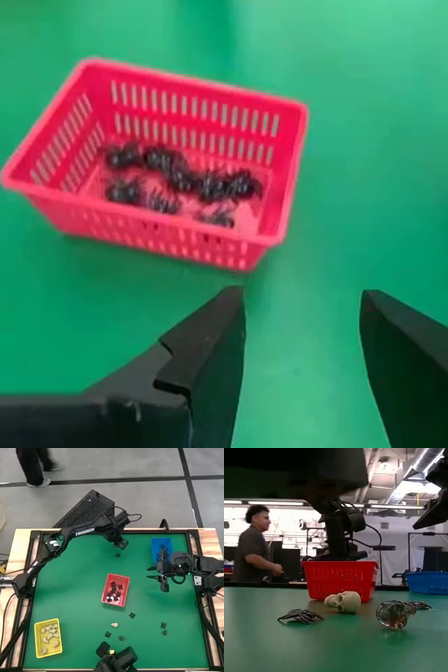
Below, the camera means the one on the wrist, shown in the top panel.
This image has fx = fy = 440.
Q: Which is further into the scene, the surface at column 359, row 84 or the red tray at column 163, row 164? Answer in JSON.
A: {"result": "surface at column 359, row 84"}
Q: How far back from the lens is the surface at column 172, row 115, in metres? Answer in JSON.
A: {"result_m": 0.314}
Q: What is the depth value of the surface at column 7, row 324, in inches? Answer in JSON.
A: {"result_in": 10.0}
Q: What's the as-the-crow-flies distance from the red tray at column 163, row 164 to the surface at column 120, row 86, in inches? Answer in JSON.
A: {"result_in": 2.3}
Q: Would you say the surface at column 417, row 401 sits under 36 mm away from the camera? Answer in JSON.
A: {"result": false}
